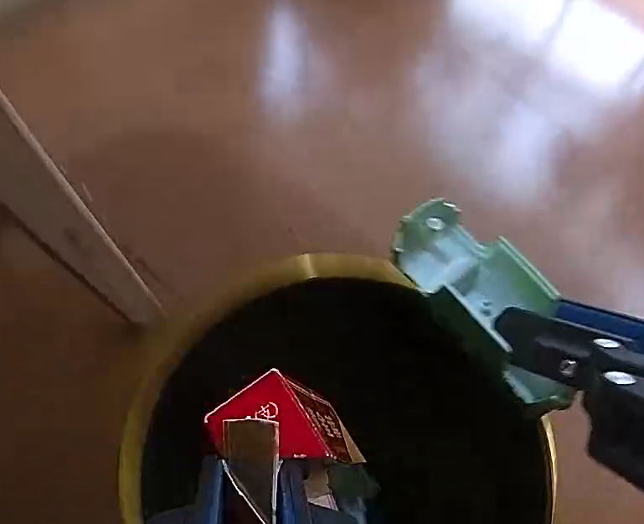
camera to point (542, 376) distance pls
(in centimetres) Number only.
16.4

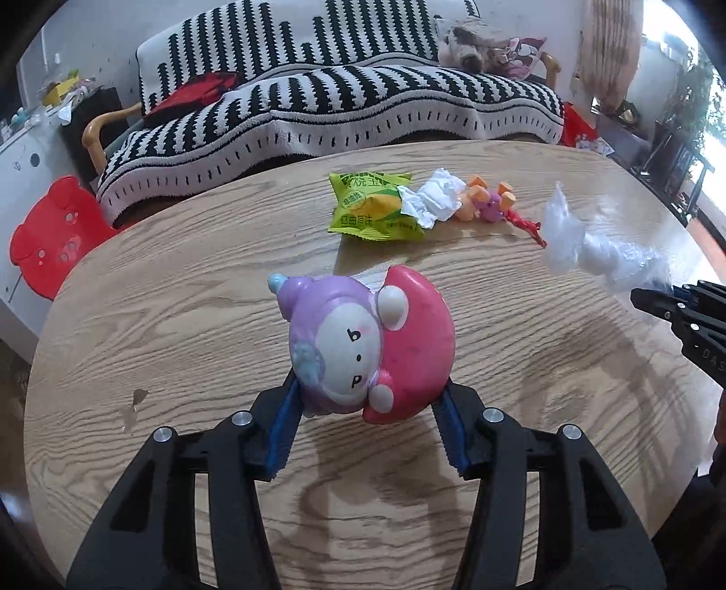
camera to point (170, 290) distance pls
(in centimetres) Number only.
22.3

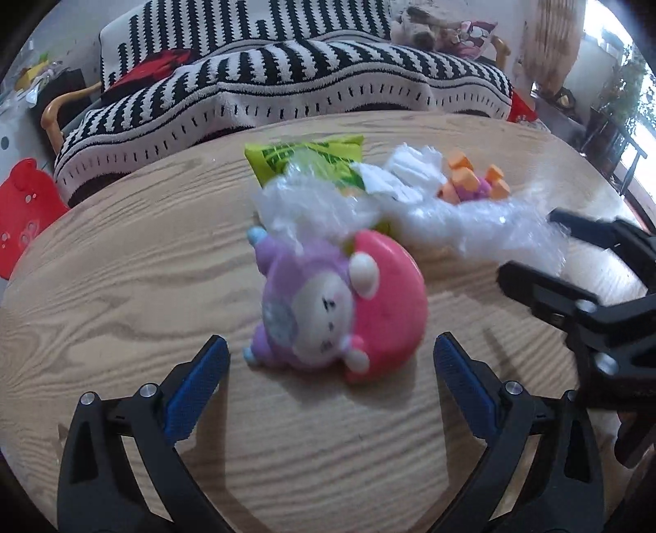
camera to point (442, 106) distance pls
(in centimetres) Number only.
62.6

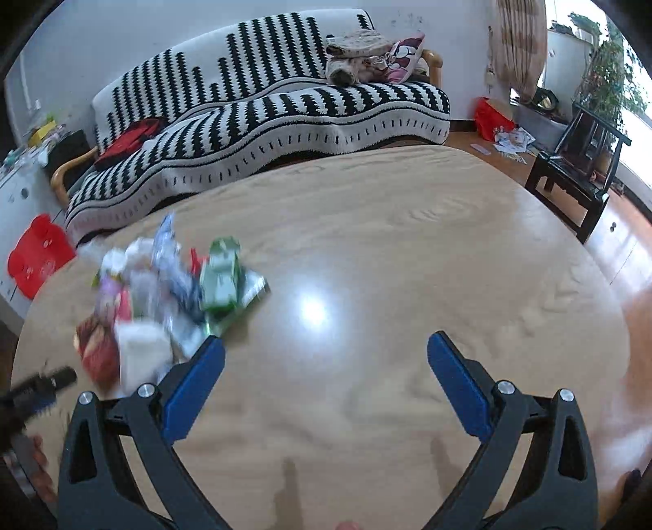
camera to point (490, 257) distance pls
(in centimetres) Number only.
23.1

